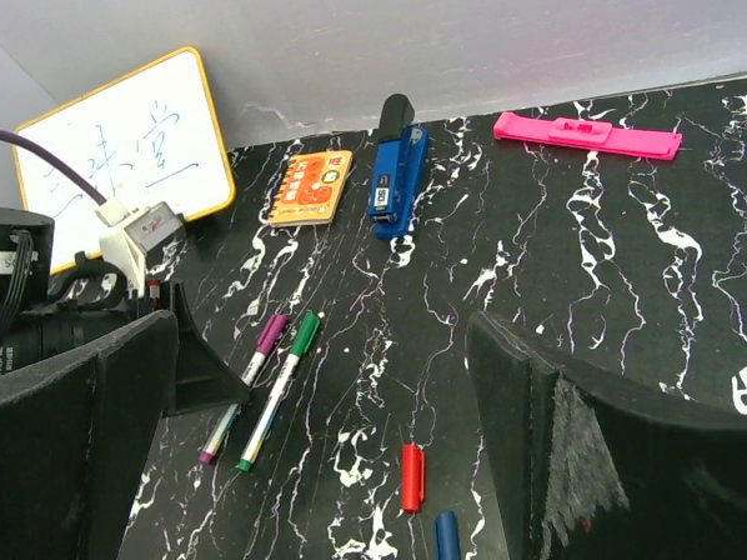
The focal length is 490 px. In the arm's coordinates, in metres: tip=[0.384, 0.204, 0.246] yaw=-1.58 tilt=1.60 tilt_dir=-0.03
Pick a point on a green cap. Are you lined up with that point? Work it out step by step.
Green cap: at (306, 331)
Going straight down, the gripper lands at: (478, 508)
Error right in the image ≈ -0.118 m
Error up in the image ≈ 0.156 m
Image right, in the arm's axes = (cos(yaw), sin(yaw)) = (cos(-1.58), sin(-1.58)) = (-0.009, -1.000)
Image up, in the arm's axes = (-sin(yaw), cos(yaw)) = (1.000, -0.009)
Move = error right × image right + error up × image up = -0.118 × (-0.009, -1.000) + 0.156 × (1.000, -0.009) = (0.157, 0.117) m
New position = tip + move = (0.384, 0.204) + (0.157, 0.117) = (0.541, 0.321) m
Distance to move = √(0.157² + 0.117²) = 0.196 m
Lined up (within 0.02 m)? 0.196 ≥ 0.02, so no
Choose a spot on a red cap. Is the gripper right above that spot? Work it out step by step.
Red cap: at (412, 454)
Going straight down, the gripper lands at: (478, 508)
Error right in the image ≈ -0.035 m
Error up in the image ≈ 0.036 m
Image right, in the arm's axes = (cos(yaw), sin(yaw)) = (cos(-1.58), sin(-1.58)) = (-0.009, -1.000)
Image up, in the arm's axes = (-sin(yaw), cos(yaw)) = (1.000, -0.009)
Move = error right × image right + error up × image up = -0.035 × (-0.009, -1.000) + 0.036 × (1.000, -0.009) = (0.036, 0.035) m
New position = tip + move = (0.384, 0.204) + (0.036, 0.035) = (0.420, 0.239) m
Distance to move = √(0.036² + 0.035²) = 0.050 m
Lined up (within 0.02 m)? 0.050 ≥ 0.02, so no
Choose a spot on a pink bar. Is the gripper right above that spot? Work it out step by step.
Pink bar: at (595, 135)
Going straight down, the gripper lands at: (478, 508)
Error right in the image ≈ 0.164 m
Error up in the image ≈ 0.281 m
Image right, in the arm's axes = (cos(yaw), sin(yaw)) = (cos(-1.58), sin(-1.58)) = (-0.009, -1.000)
Image up, in the arm's axes = (-sin(yaw), cos(yaw)) = (1.000, -0.009)
Move = error right × image right + error up × image up = 0.164 × (-0.009, -1.000) + 0.281 × (1.000, -0.009) = (0.280, -0.167) m
New position = tip + move = (0.384, 0.204) + (0.280, -0.167) = (0.664, 0.037) m
Distance to move = √(0.280² + (-0.167)²) = 0.326 m
Lined up (within 0.02 m)? 0.326 ≥ 0.02, so no
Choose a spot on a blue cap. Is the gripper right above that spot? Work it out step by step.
Blue cap: at (449, 519)
Going straight down, the gripper lands at: (478, 508)
Error right in the image ≈ -0.018 m
Error up in the image ≈ -0.006 m
Image right, in the arm's axes = (cos(yaw), sin(yaw)) = (cos(-1.58), sin(-1.58)) = (-0.009, -1.000)
Image up, in the arm's axes = (-sin(yaw), cos(yaw)) = (1.000, -0.009)
Move = error right × image right + error up × image up = -0.018 × (-0.009, -1.000) + (-0.006) × (1.000, -0.009) = (-0.006, 0.018) m
New position = tip + move = (0.384, 0.204) + (-0.006, 0.018) = (0.378, 0.222) m
Distance to move = √((-0.006)² + 0.018²) = 0.019 m
Lined up (within 0.02 m)? 0.019 < 0.02, so yes
